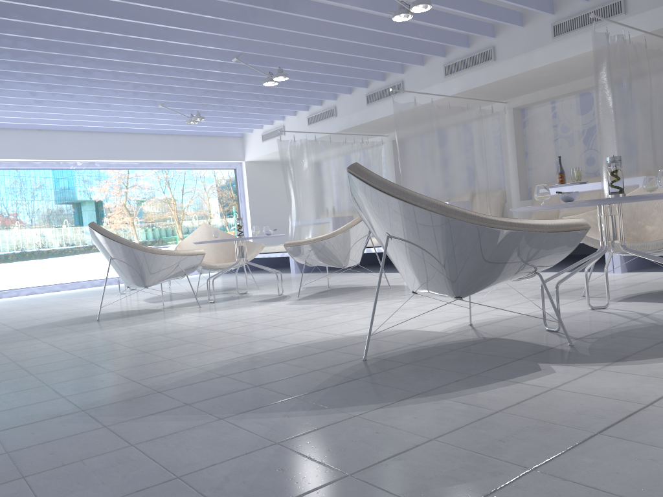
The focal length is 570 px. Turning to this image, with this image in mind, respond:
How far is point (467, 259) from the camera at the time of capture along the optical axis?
202 cm

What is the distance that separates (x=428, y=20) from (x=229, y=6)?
1914 millimetres

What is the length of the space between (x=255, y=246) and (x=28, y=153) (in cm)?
459

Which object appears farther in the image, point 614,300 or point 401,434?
point 614,300

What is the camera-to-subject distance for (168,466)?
4.28 feet

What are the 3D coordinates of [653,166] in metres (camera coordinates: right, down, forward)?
(2.69, -0.68, 4.80)

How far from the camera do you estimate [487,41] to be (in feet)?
20.7

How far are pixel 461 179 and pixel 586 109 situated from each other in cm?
167

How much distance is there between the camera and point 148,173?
11384mm

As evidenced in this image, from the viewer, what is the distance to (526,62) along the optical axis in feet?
19.6

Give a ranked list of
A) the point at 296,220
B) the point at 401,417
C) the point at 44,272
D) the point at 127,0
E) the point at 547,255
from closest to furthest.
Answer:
the point at 401,417 < the point at 547,255 < the point at 127,0 < the point at 296,220 < the point at 44,272

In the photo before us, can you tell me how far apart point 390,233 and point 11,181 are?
967 centimetres

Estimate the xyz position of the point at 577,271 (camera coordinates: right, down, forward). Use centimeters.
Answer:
(103, 10, 242)

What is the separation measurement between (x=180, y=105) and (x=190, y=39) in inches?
103

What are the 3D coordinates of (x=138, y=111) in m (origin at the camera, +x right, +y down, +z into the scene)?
(-2.70, -1.92, 8.06)

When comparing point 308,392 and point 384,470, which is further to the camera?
point 308,392

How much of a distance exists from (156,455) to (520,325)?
1.80 metres

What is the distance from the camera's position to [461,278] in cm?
208

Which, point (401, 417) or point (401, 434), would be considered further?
point (401, 417)

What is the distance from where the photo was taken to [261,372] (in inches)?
84.8

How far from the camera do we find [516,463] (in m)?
1.15

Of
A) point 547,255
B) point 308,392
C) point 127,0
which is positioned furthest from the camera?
point 127,0

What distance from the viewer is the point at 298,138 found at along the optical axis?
30.4ft
